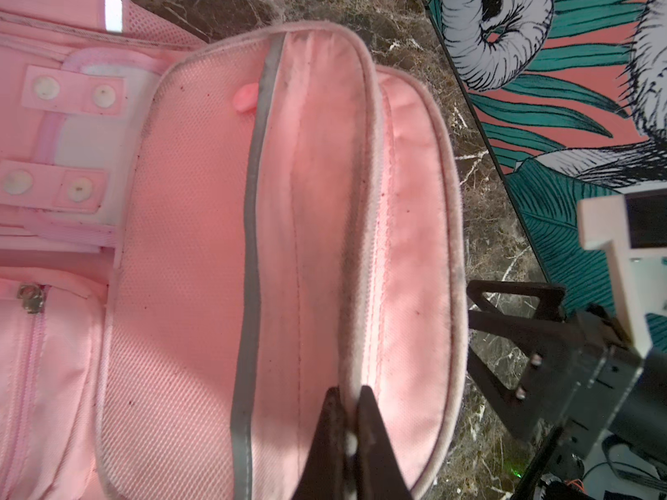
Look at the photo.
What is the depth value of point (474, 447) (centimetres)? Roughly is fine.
About 36 cm.
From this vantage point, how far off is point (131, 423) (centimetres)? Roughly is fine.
About 14 cm from the camera.
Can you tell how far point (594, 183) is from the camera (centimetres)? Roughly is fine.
It's roughly 44 cm from the lens.
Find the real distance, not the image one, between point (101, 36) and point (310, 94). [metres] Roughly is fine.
~0.21 m
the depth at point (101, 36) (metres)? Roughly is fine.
Looks like 0.22 m.
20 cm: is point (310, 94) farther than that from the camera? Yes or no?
No
